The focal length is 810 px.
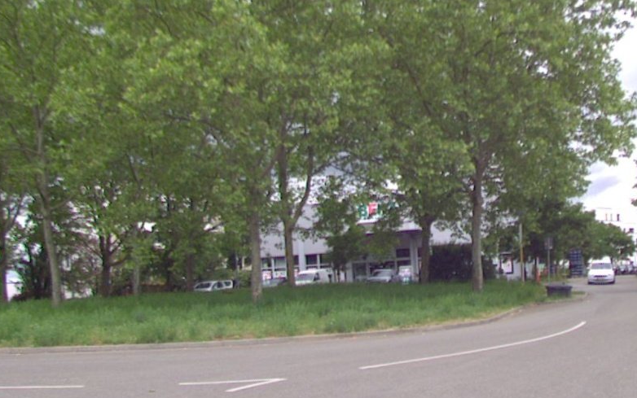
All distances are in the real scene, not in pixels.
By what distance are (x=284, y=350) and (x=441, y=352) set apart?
3.69 metres

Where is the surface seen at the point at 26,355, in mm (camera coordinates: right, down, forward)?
(-6361, 3365, 18372)

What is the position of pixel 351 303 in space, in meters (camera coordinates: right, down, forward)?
(1.31, 3.84, 30.66)

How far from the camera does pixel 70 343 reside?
61.4ft

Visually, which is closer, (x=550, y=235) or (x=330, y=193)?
(x=330, y=193)

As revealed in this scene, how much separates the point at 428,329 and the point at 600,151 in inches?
494

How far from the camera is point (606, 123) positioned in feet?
99.2

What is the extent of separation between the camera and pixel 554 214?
5099 centimetres

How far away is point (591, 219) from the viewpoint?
5054 centimetres

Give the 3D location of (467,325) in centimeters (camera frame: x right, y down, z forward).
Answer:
(431, 352, 2287)

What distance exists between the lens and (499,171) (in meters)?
42.0

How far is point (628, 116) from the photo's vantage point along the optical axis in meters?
30.8

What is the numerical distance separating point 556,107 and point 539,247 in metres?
23.9

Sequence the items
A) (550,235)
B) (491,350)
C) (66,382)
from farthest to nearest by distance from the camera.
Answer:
(550,235) → (491,350) → (66,382)

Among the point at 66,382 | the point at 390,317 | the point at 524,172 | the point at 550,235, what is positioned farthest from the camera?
the point at 550,235

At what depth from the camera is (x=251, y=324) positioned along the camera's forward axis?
72.6 feet

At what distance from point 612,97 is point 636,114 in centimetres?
173

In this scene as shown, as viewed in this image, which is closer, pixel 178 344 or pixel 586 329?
pixel 178 344

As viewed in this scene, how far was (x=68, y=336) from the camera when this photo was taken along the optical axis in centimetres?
1969

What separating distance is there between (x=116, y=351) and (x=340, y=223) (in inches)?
1227

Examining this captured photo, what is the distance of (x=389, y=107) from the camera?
31.1m

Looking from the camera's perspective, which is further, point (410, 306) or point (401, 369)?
point (410, 306)

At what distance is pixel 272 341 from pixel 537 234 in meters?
30.8
